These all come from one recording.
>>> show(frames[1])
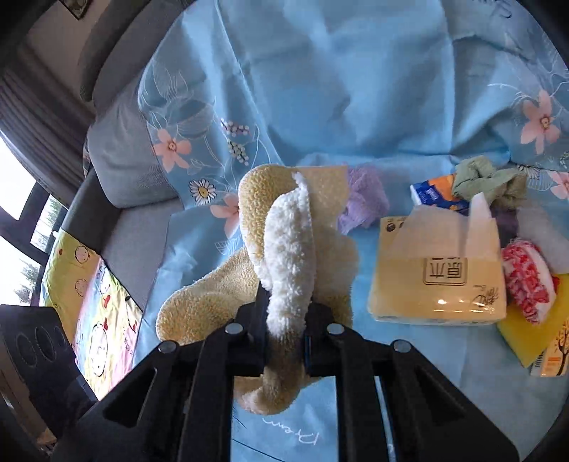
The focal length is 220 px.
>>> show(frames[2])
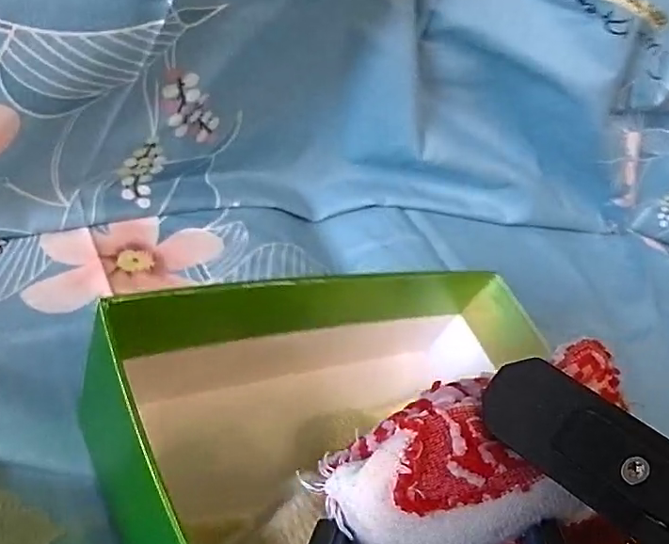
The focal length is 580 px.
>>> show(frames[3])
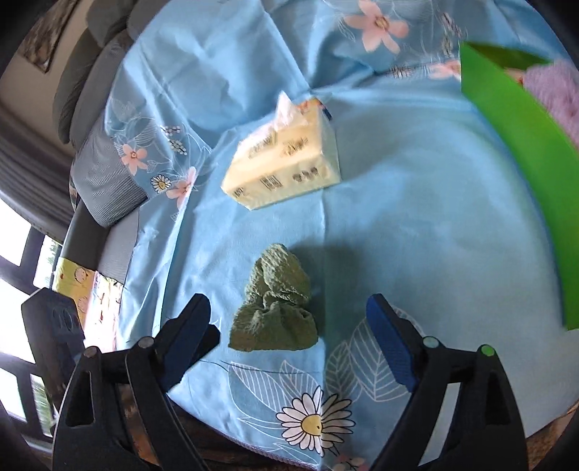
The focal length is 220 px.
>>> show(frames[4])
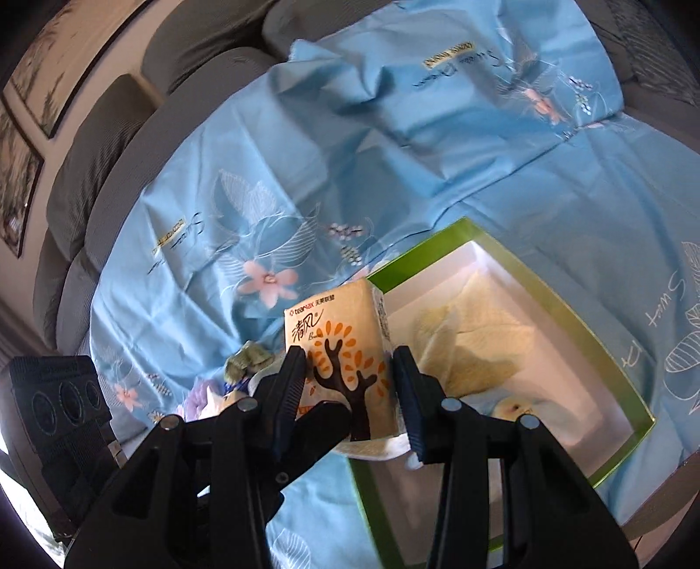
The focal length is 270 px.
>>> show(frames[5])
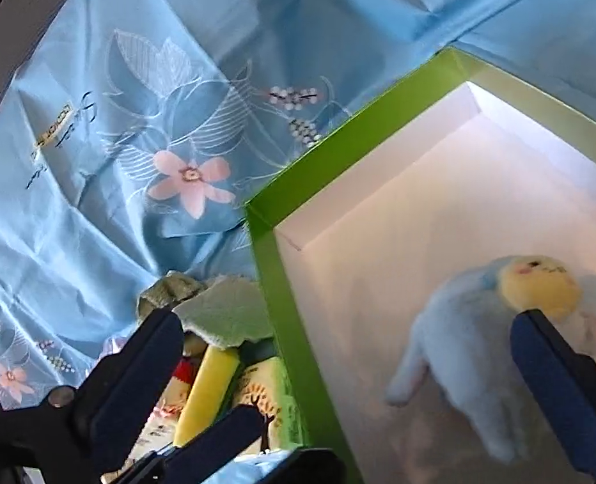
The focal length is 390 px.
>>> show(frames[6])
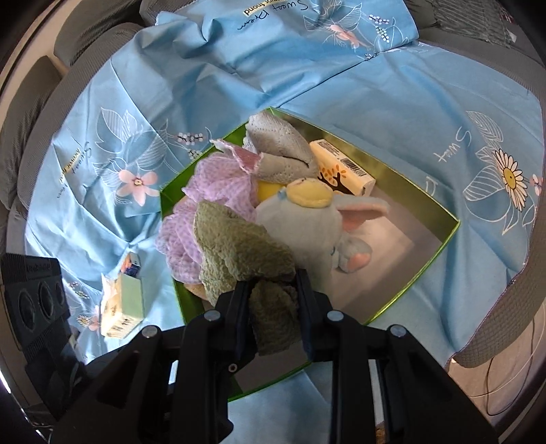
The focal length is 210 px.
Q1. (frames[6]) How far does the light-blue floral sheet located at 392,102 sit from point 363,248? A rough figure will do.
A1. About 24 centimetres

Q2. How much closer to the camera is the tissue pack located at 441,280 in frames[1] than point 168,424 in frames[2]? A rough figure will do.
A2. 10 centimetres

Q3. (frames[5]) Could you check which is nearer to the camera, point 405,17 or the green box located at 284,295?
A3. The green box located at 284,295

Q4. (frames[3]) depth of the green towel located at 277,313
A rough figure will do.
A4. About 15 centimetres

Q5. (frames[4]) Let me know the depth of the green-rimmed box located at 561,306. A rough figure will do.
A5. About 16 centimetres

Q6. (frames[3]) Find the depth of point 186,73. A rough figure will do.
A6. About 29 centimetres

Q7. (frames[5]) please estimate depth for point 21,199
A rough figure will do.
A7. About 43 centimetres

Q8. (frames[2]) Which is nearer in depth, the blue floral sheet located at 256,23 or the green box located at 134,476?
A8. The green box

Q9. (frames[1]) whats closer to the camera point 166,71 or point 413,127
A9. Point 413,127

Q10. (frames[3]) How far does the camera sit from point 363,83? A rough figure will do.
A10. About 27 centimetres

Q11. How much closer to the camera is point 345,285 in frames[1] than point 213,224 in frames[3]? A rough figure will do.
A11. 21 centimetres

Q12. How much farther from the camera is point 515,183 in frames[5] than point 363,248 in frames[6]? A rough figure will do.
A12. 7 centimetres

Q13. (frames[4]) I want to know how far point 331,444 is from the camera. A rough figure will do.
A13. About 9 centimetres

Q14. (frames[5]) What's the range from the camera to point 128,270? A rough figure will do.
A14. About 47 centimetres

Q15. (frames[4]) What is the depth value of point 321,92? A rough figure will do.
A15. About 32 centimetres

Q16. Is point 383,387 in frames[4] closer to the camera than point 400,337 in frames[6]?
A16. No

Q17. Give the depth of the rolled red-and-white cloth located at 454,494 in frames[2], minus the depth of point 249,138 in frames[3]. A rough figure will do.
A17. -15 centimetres

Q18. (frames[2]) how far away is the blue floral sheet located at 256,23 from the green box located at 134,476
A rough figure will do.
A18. About 21 centimetres

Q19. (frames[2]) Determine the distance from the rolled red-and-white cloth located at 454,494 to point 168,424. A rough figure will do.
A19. About 16 centimetres

